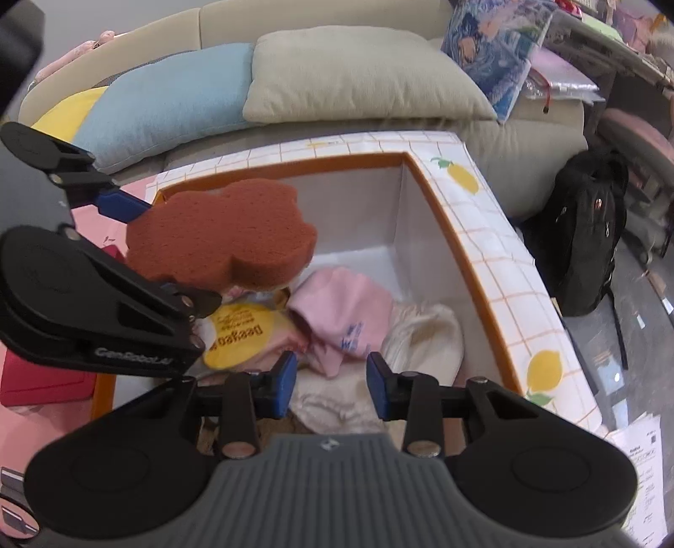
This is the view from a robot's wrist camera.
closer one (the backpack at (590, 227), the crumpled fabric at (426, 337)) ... crumpled fabric
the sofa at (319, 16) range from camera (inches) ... 32
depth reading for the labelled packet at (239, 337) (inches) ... 7
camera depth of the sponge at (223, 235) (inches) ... 7
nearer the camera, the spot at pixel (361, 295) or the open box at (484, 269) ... spot at pixel (361, 295)
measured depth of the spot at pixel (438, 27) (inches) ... 33
